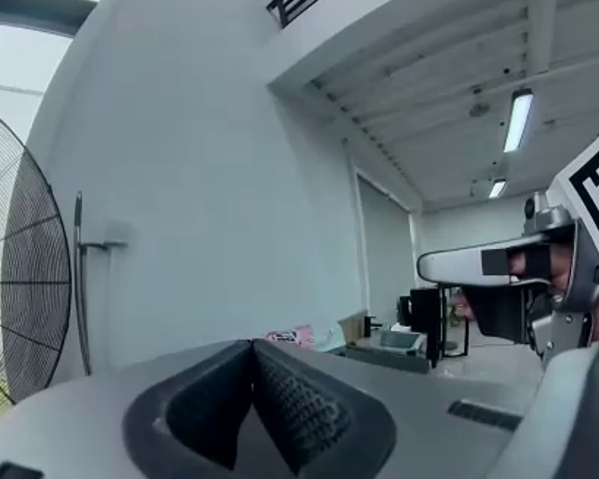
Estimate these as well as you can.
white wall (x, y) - x=194, y=154
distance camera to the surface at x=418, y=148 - 3.5 m
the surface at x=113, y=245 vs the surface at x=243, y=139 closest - the surface at x=113, y=245
